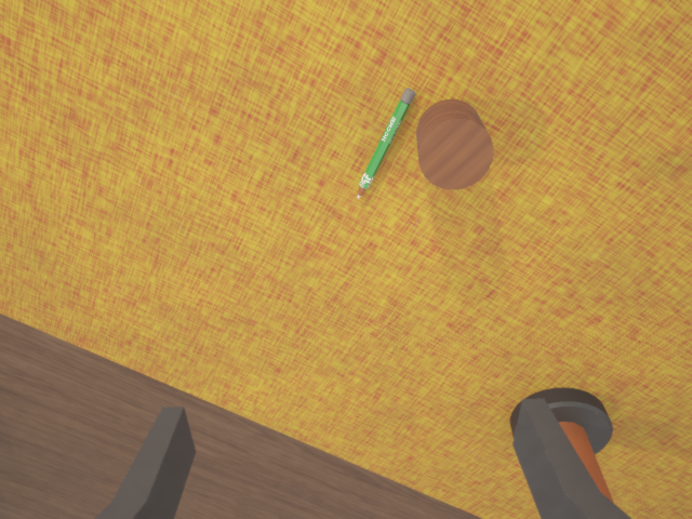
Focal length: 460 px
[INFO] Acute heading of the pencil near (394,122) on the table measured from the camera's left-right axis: 67°
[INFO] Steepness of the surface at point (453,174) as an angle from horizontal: 0°
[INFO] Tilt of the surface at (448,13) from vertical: 90°
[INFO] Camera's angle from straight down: 32°
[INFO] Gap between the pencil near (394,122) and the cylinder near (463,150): 11 millimetres
